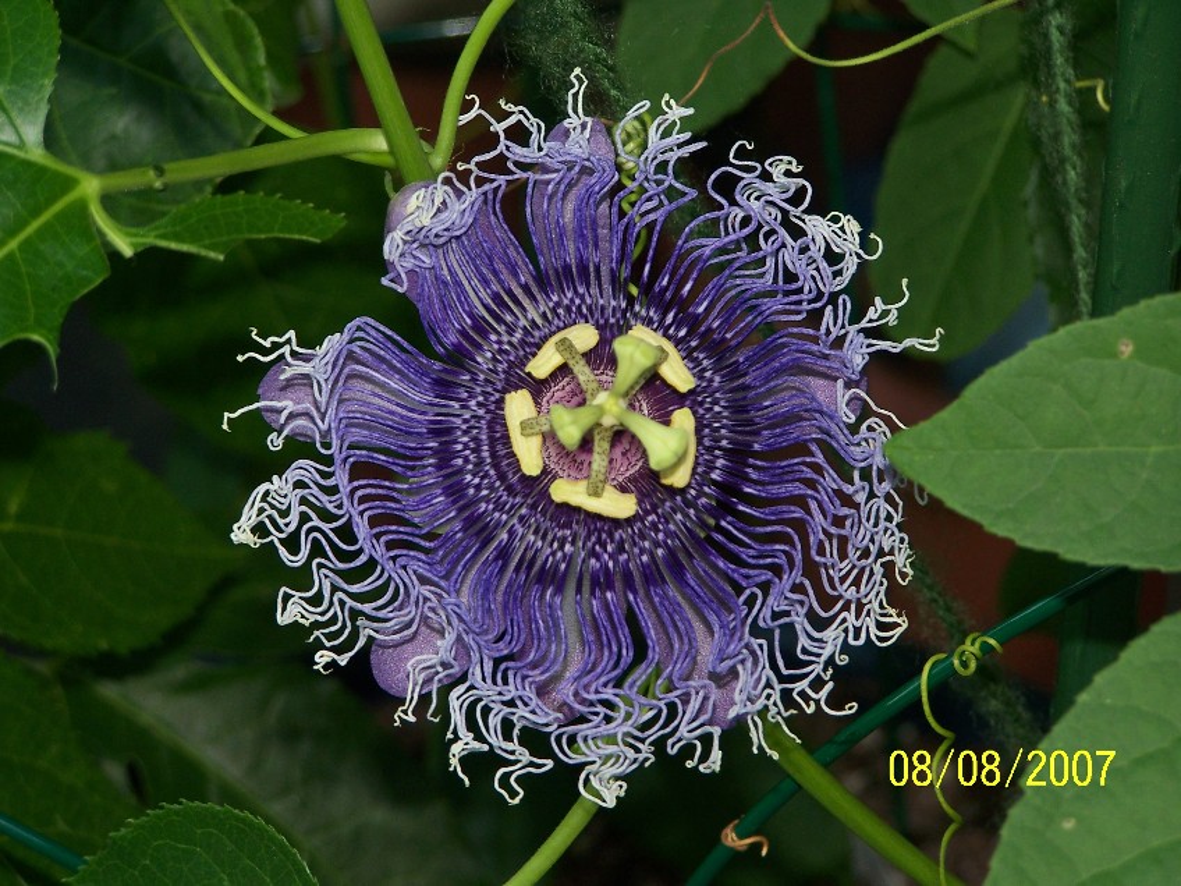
distant one of the green leaf at x=960, y=195, the green stem at x=245, y=160: The green leaf
the green stem at x=245, y=160 aperture needed: 0.003 m
approx. length of the green stem at x=245, y=160: 0.038 m
